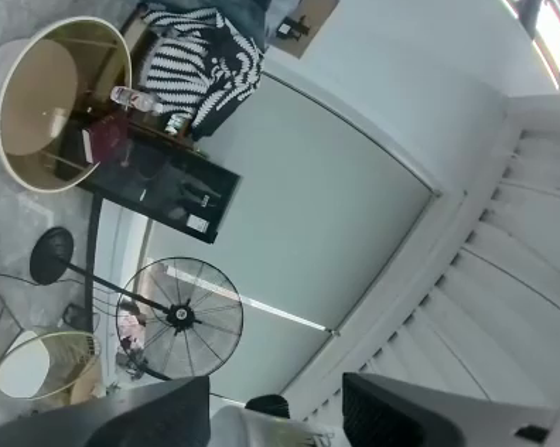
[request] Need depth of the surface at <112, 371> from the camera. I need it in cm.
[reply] 172.0 cm.
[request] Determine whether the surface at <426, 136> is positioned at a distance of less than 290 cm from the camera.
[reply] Yes.
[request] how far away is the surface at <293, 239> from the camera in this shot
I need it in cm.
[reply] 179.1 cm.
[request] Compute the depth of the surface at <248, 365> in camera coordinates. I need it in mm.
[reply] 2066 mm.
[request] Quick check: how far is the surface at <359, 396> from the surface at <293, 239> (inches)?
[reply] 68.2 in.
